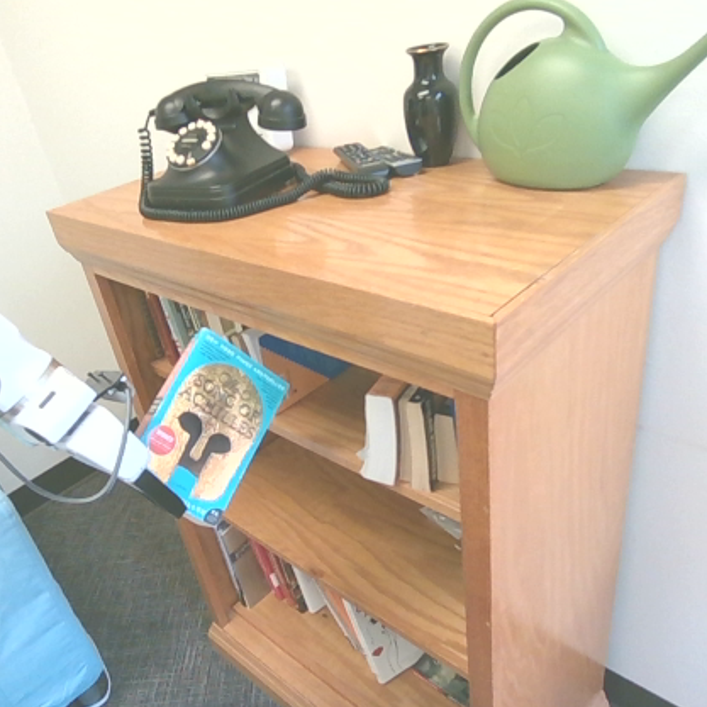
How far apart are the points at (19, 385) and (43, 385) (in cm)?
2.2
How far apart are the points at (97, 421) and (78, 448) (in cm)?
3.1
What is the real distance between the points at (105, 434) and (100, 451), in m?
0.017
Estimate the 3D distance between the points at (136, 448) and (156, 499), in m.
0.118
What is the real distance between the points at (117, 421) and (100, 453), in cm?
3.5
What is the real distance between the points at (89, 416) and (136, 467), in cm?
6.8
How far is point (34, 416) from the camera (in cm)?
64.2
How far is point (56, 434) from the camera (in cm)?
62.6
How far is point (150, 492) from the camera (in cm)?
74.6
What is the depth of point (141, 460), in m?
0.661
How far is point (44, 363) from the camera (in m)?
0.668
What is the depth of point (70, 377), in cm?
66.5
